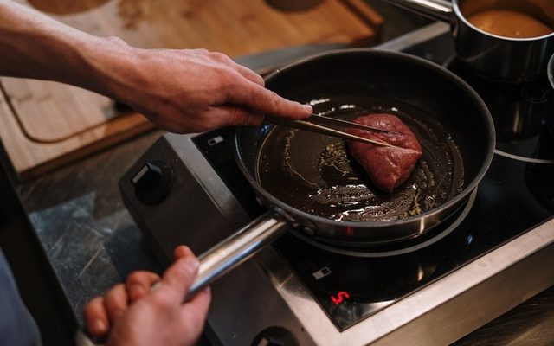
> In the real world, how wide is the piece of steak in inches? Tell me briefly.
3.2 in or so.
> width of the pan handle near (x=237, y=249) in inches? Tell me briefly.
Somewhere near 1.1 in.
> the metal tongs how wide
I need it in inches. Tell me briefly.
Looks like 0.7 in.
